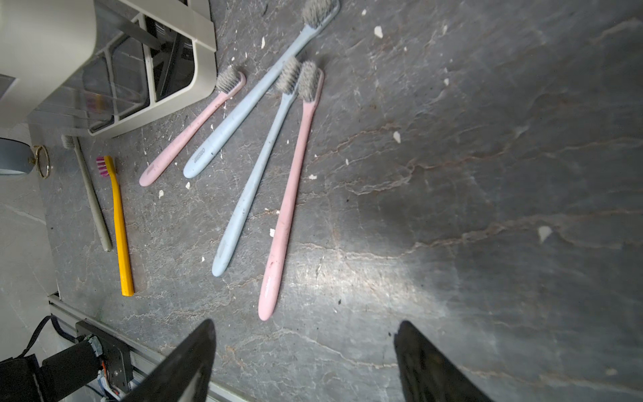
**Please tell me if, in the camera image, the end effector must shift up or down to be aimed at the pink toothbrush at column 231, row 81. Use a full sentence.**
In the wrist camera image, pointing straight at the pink toothbrush at column 231, row 81 requires the gripper to move up.

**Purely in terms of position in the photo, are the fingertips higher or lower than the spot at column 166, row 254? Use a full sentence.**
In the photo, the fingertips appear lower than the spot at column 166, row 254.

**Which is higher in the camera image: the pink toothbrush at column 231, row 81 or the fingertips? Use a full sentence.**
The pink toothbrush at column 231, row 81 is higher in the camera image.

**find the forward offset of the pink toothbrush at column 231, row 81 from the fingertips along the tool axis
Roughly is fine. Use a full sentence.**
The forward distance from the fingertips along the tool axis to the pink toothbrush at column 231, row 81 is 131 millimeters.

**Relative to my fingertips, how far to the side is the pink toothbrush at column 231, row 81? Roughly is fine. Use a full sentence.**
The side offset from the fingertips to the pink toothbrush at column 231, row 81 works out to 62 millimeters left.

